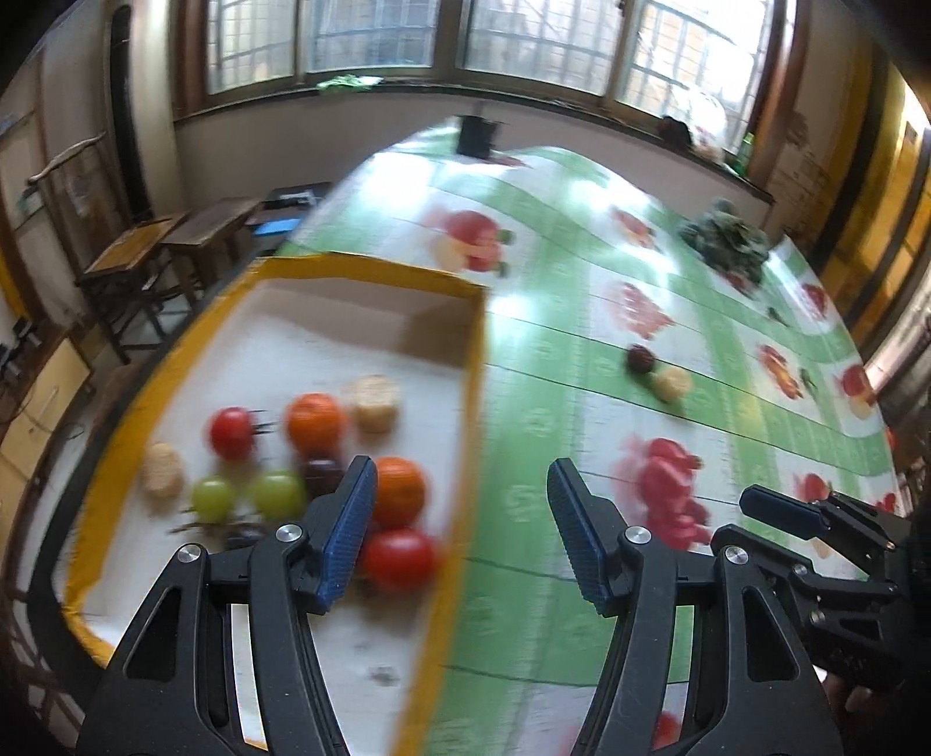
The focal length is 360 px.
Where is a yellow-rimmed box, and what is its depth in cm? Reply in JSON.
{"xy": [295, 326], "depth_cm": 24.3}
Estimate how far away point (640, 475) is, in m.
0.207
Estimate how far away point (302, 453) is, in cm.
17.2
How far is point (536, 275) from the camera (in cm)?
33.3
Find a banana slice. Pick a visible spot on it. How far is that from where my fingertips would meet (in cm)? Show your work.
Where the fingertips would meet: pixel (460, 473), depth ~ 13.1 cm
Banana slice: pixel (373, 395), depth ~ 20.2 cm
Forward = object depth - fingertip depth = 20.2 - 13.1 = 7.1 cm
Right of the fingertips ~ -5.0 cm
Down from the fingertips ~ -2.6 cm
Straight-line distance = sqrt(forward**2 + right**2 + down**2) = sqrt(7.1**2 + (-5.0)**2 + (-2.6)**2) = 9.1 cm
